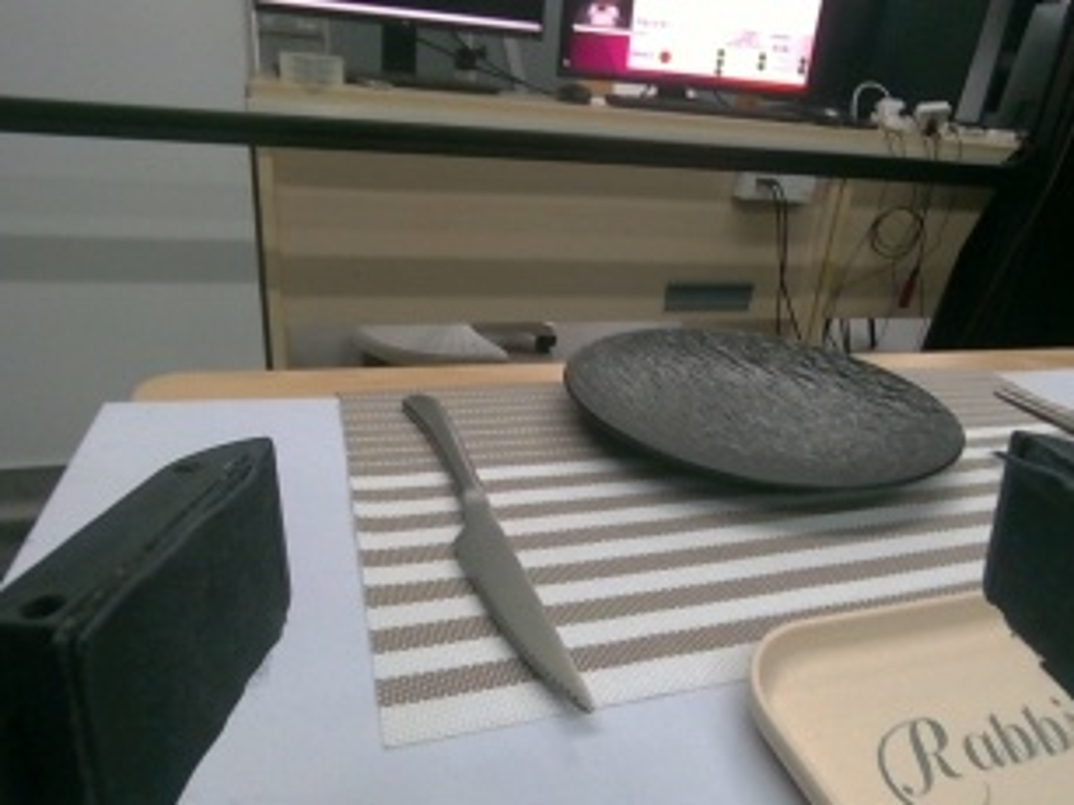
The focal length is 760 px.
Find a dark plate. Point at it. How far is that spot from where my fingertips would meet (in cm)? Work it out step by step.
Where the fingertips would meet: at (622, 468), depth: about 11.4 cm
Dark plate: at (774, 411), depth: about 42.2 cm
Forward = object depth - fingertip depth = 42.2 - 11.4 = 30.8 cm
Right of the fingertips: about 11.1 cm
Down from the fingertips: about -1.2 cm
Total distance = sqrt(forward^2 + right^2 + down^2) = sqrt(30.8^2 + 11.1^2 + (-1.2)^2) = 32.8 cm
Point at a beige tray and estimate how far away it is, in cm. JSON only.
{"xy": [935, 743], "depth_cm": 21.9}
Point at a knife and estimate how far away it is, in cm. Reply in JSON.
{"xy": [481, 547], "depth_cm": 28.8}
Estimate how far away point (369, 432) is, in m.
0.376
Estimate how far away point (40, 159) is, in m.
1.159
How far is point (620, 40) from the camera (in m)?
1.686
